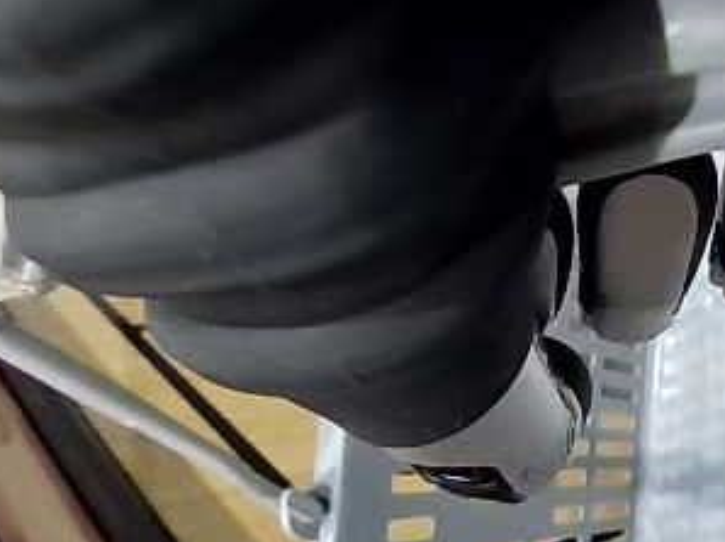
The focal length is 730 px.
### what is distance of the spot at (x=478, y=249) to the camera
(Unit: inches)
3in

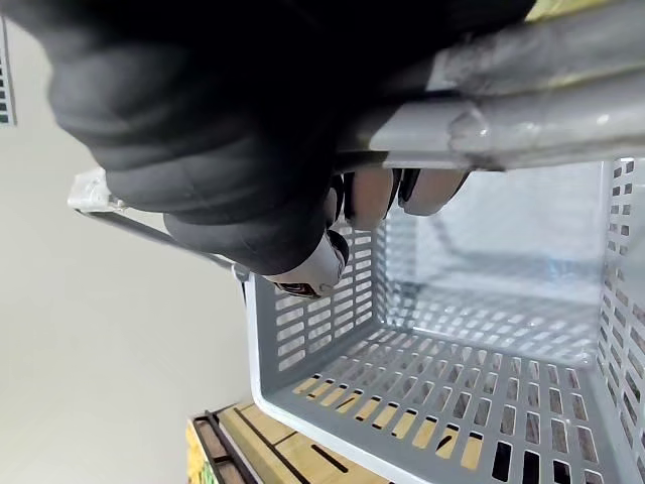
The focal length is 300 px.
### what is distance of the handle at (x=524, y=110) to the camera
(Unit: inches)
2in

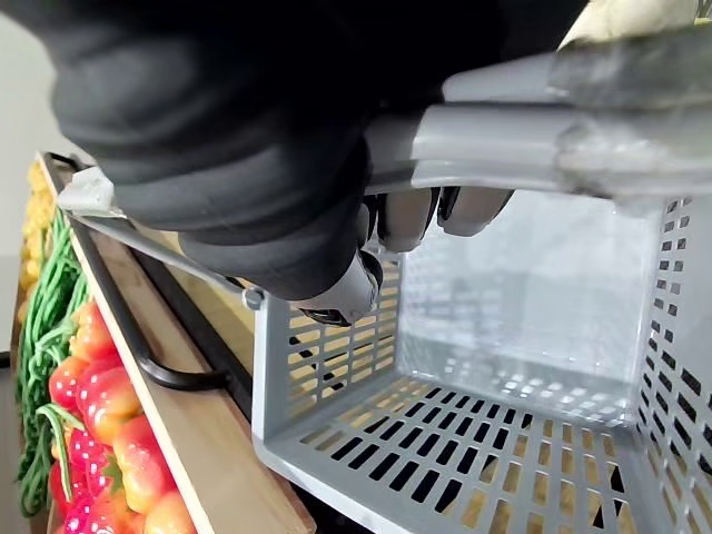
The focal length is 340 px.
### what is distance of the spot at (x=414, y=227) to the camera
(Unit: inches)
4in

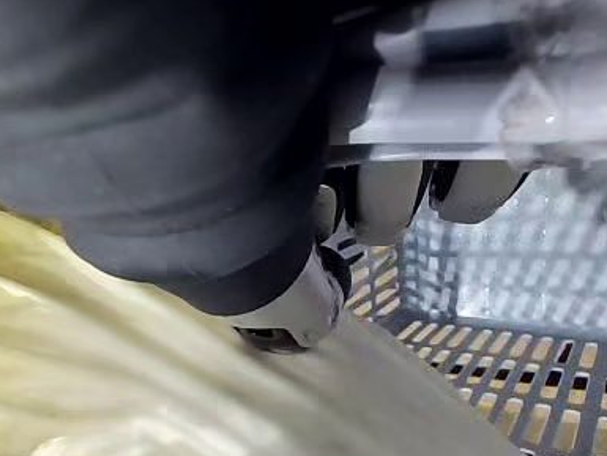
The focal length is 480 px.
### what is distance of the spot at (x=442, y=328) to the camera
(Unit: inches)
16in

